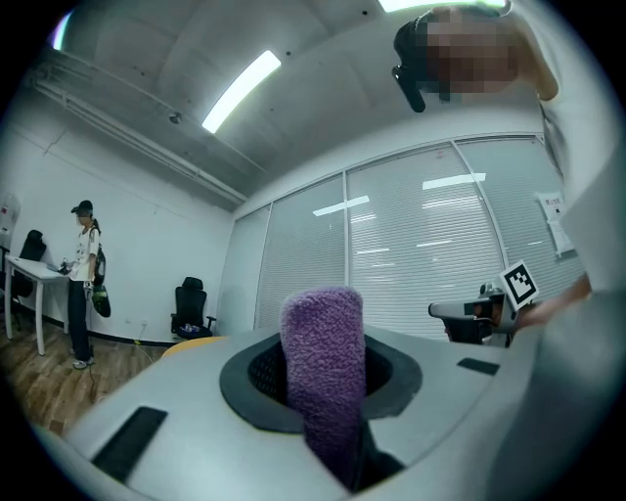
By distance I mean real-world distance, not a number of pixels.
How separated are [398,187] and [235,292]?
2.385m

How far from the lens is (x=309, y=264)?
4.605ft

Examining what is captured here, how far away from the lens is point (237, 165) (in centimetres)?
244.7

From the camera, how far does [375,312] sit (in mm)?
976

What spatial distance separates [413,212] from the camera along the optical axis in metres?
1.024

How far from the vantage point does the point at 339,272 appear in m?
1.215

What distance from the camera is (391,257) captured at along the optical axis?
102.9cm

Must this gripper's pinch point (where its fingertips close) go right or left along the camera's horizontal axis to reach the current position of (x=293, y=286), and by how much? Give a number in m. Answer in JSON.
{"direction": "left", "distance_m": 0.236}

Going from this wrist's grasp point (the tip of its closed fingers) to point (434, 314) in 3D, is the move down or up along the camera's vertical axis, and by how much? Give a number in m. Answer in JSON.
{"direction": "down", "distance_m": 0.057}

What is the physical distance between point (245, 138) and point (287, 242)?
2.390 m

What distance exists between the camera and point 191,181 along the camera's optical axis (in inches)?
87.93

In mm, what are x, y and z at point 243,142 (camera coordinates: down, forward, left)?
(-2123, 2364, 1460)

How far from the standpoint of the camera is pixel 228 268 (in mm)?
2277

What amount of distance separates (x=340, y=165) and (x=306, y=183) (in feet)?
1.551

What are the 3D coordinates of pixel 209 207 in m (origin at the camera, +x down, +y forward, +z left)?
(-0.839, 2.529, 2.147)

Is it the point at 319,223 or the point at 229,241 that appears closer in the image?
the point at 319,223

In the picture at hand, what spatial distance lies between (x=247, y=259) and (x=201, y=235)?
1262 mm

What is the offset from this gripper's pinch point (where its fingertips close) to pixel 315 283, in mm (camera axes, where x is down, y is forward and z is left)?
(248, 1197, 23)

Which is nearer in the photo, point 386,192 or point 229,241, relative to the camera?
point 386,192

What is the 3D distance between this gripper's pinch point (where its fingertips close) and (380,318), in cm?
103.8

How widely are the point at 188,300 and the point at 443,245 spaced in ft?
10.620

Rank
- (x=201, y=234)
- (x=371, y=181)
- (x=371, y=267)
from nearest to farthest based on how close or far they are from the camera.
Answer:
(x=371, y=267) < (x=371, y=181) < (x=201, y=234)

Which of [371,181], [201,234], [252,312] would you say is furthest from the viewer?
[201,234]

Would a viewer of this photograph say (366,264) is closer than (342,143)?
Yes

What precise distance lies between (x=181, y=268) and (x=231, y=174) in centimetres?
211.8

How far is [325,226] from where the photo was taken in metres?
1.440

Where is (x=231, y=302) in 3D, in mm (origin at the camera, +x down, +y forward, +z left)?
(791, 1953, 1274)
